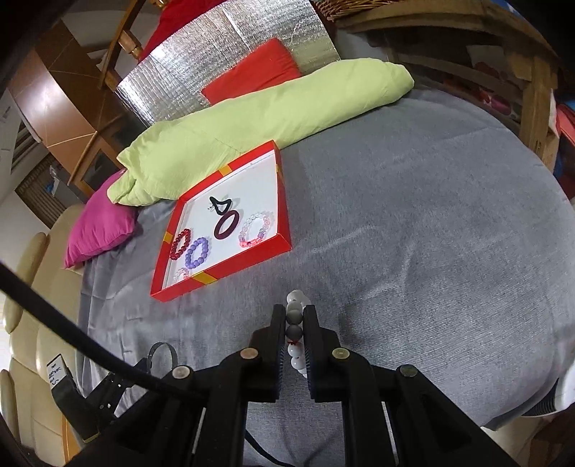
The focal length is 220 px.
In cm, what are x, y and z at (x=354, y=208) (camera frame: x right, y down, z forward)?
(7.6, -5.3, 25.2)

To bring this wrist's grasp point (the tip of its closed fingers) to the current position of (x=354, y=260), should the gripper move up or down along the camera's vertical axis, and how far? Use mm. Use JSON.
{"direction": "up", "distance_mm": 29}

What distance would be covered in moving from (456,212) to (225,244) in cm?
31.1

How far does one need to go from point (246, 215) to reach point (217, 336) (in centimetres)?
18.5

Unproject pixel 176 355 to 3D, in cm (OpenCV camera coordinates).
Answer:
(-16.3, 14.4, 25.8)

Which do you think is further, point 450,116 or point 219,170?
point 219,170

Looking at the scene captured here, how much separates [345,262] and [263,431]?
0.630ft

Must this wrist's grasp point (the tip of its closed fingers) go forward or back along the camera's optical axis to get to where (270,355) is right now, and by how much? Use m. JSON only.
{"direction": "back", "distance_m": 0.047}

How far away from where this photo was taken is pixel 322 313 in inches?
7.95

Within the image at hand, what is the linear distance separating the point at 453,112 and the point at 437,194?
24.7 cm

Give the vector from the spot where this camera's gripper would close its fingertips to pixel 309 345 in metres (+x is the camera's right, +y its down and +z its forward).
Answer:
(0.007, 0.002, -0.043)

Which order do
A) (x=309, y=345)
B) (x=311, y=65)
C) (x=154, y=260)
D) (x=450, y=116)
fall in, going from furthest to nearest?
(x=311, y=65), (x=154, y=260), (x=450, y=116), (x=309, y=345)

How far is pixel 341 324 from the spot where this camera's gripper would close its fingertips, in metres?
0.079

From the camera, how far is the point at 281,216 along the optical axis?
272 mm

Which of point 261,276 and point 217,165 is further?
point 217,165

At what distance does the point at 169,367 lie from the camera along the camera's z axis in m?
0.253

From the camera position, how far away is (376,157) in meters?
0.288

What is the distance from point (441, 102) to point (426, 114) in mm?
73

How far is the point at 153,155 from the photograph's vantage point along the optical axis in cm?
45.3

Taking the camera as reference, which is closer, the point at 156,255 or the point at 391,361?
the point at 391,361

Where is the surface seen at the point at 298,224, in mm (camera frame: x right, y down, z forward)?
(9, -36, 278)

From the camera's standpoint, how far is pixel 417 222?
8.04 inches

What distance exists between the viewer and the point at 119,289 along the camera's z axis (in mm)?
481

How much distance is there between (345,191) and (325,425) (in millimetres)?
267

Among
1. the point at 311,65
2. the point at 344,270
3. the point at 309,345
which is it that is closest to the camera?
the point at 309,345

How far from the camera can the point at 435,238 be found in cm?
18.5

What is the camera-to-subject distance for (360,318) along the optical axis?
18.4 centimetres
